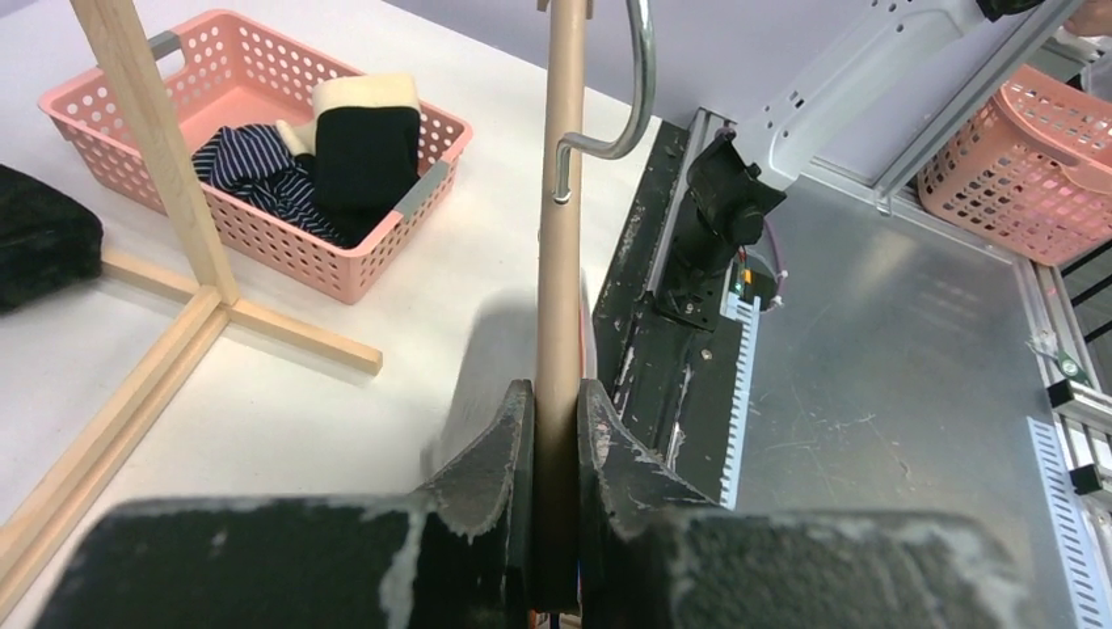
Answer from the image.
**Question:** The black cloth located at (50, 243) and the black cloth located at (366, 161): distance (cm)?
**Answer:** 24.1 centimetres

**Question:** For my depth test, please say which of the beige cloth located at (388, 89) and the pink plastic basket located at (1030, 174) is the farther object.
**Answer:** the pink plastic basket

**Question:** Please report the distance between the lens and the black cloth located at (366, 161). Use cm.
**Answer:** 50.1 centimetres

